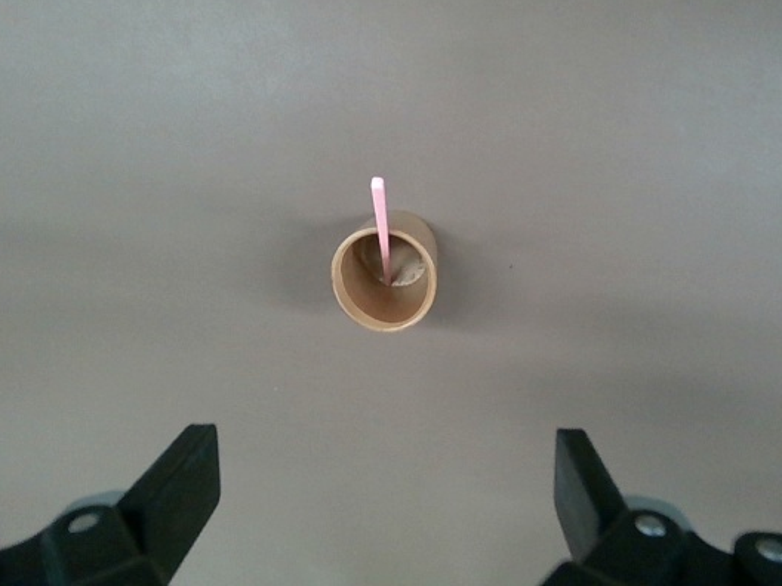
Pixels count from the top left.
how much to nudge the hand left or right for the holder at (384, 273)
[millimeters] 27 to the left
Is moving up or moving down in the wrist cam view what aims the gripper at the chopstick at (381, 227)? up
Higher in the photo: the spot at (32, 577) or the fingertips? the fingertips
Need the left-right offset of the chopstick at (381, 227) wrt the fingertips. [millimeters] 21 to the left
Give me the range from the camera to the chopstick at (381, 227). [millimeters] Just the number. 407
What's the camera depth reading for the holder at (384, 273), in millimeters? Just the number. 519
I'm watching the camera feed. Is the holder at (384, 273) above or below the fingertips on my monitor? above
